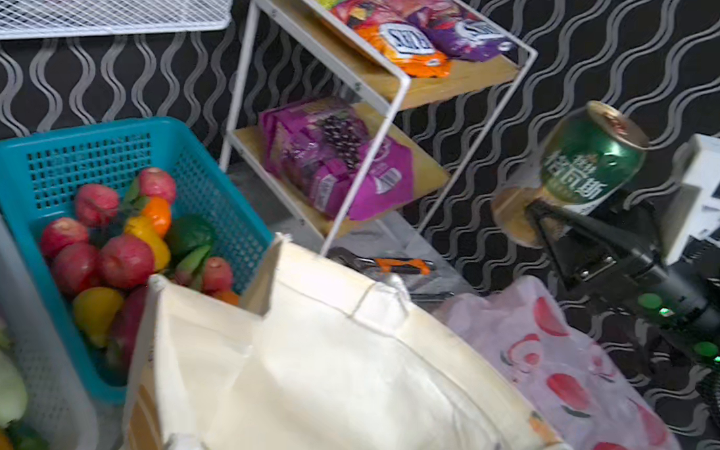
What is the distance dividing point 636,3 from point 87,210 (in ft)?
2.443

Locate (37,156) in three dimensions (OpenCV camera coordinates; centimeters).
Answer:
(-40.7, -8.1, 50.0)

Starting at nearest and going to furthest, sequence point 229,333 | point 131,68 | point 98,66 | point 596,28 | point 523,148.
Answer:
point 229,333
point 98,66
point 131,68
point 596,28
point 523,148

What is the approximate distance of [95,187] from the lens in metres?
0.544

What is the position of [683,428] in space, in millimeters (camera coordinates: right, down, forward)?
(461, 279, 723)

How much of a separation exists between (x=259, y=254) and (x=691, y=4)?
0.585 m

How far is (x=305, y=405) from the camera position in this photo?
387mm

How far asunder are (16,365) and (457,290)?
0.652 metres

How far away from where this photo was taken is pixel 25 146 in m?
0.483

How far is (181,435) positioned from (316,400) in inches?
7.32

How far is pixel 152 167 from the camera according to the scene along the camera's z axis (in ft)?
2.011

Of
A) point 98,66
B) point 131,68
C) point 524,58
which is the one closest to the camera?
point 98,66

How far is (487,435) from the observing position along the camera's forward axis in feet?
1.119

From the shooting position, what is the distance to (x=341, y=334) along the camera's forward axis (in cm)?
33.9

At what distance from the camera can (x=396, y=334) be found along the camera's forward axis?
33.7cm

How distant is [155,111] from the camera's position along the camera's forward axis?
615 millimetres

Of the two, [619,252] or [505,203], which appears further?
[505,203]

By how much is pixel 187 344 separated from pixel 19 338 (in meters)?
0.250

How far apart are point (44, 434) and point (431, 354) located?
1.170ft

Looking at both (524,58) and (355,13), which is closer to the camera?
(355,13)

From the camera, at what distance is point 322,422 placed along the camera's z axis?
0.390 meters

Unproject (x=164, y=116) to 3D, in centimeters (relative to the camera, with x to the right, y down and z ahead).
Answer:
(-29.1, -15.0, 61.7)
